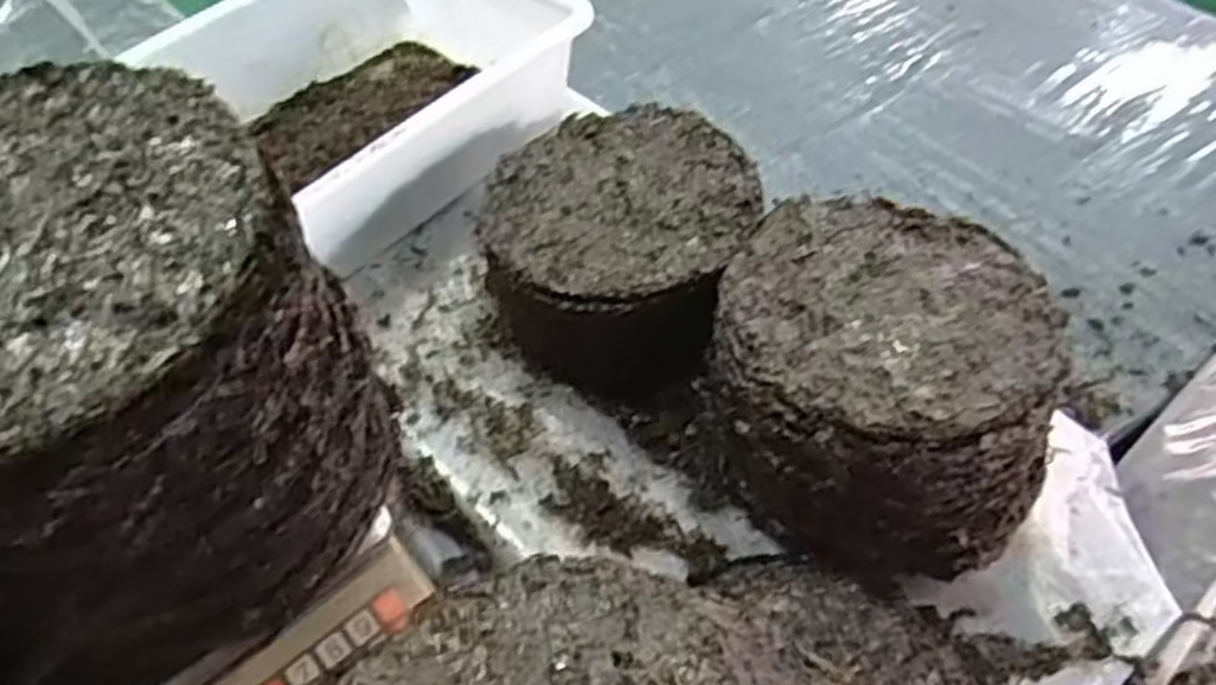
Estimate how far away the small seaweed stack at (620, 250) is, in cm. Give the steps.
Opposite edges: (631, 105), (631, 397)
Physical size ≈ 21.7 cm
Size in pixels = 397 - 105 = 292 px
Focal length ≈ 950 px
Depth = focal length · physical size / size in pixels = 950 · 21.7 / 292 = 70.6 cm
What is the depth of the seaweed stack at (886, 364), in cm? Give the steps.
Opposite edges: (886, 198), (886, 576)
Physical size ≈ 23.8 cm
Size in pixels = 576 - 198 = 378 px
Depth = focal length · physical size / size in pixels = 950 · 23.8 / 378 = 59.8 cm
